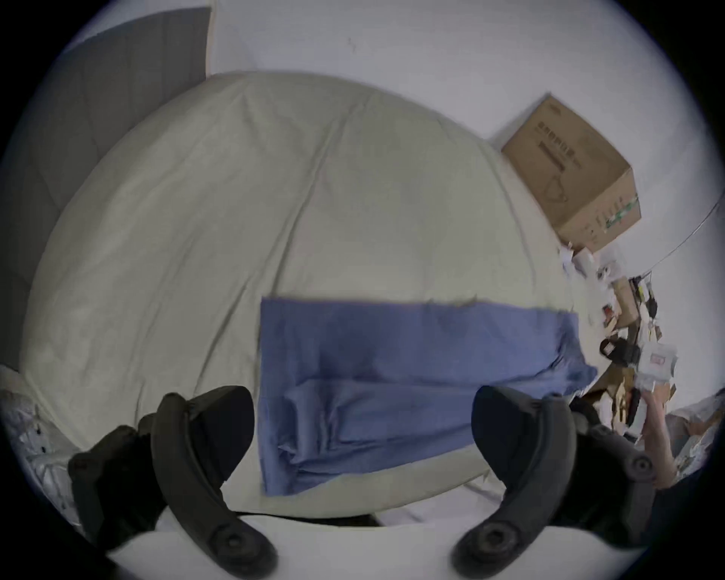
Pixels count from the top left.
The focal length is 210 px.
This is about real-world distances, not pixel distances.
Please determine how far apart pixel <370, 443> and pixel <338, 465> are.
Approximately 36 millimetres
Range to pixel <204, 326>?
Approximately 161 millimetres
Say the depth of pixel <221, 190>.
Approximately 219 millimetres
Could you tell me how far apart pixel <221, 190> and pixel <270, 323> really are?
Approximately 190 millimetres
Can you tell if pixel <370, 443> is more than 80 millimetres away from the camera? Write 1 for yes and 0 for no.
1
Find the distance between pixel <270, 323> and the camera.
Approximately 183 millimetres
